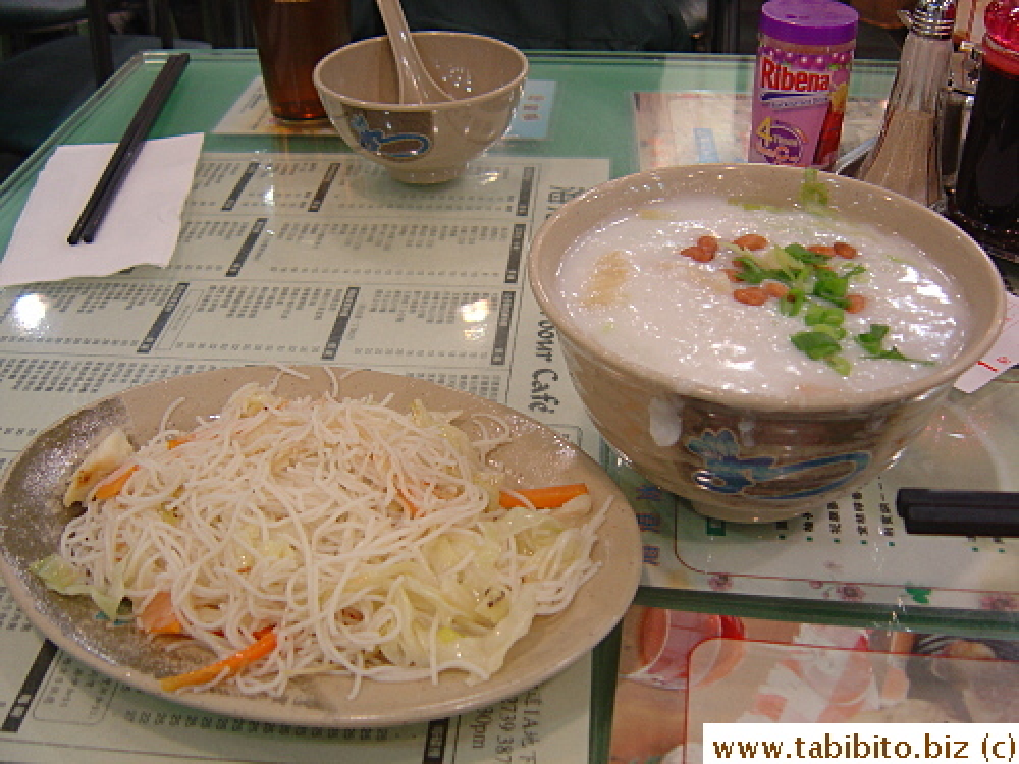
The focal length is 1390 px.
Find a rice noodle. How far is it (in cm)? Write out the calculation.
Location: (333, 542)
Edges: (76, 518), (594, 563)
Apparent size = sqrt((594 - 76)**2 + (563 - 518)**2) = 520 px
Real size ~ 20.2 cm
Depth = focal length * real size / apparent size = 1390 * 20.2 / 520 = 54.0 cm
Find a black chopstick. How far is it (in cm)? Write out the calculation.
Location: (127, 151)
Edges: (76, 243), (182, 53)
Apparent size = sqrt((182 - 76)**2 + (243 - 53)**2) = 218 px
Real size ~ 13.5 cm
Depth = focal length * real size / apparent size = 1390 * 13.5 / 218 = 86.1 cm
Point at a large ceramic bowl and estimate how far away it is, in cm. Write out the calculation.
Location: (751, 422)
Edges: (567, 357), (971, 365)
Apparent size = sqrt((971 - 567)**2 + (365 - 357)**2) = 404 px
Real size ~ 15.1 cm
Depth = focal length * real size / apparent size = 1390 * 15.1 / 404 = 52.0 cm
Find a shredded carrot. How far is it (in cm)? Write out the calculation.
Location: (223, 665)
Edges: (164, 689), (276, 642)
Apparent size = sqrt((276 - 164)**2 + (689 - 642)**2) = 121 px
Real size ~ 4.4 cm
Depth = focal length * real size / apparent size = 1390 * 4.4 / 121 = 50.5 cm
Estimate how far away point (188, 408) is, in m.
0.618
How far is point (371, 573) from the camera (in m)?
0.520
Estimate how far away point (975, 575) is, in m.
0.559
